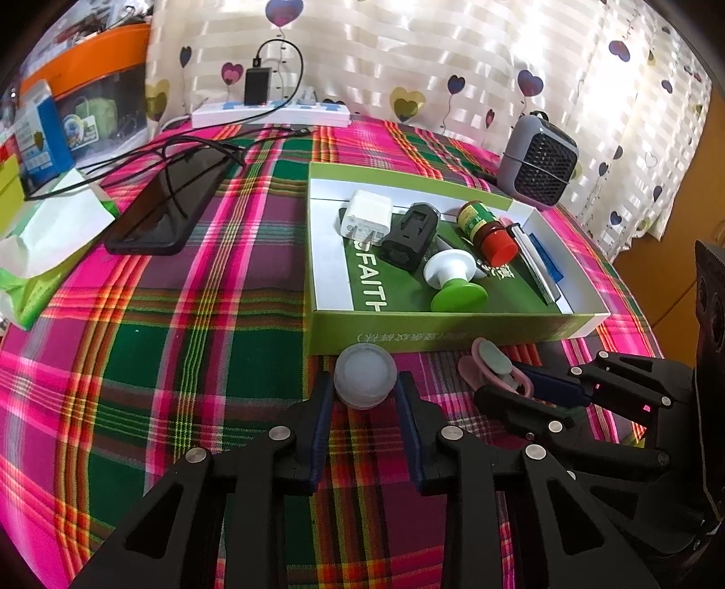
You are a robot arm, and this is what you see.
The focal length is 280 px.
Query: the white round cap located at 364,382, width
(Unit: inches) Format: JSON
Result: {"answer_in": 1.1}
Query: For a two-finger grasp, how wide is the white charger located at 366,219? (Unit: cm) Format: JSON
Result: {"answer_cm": 3.2}
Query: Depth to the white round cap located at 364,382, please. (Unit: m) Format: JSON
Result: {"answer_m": 0.117}
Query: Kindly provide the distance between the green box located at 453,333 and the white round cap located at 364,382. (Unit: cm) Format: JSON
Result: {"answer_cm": 5.2}
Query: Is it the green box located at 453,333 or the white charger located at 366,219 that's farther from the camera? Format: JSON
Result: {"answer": "white charger"}
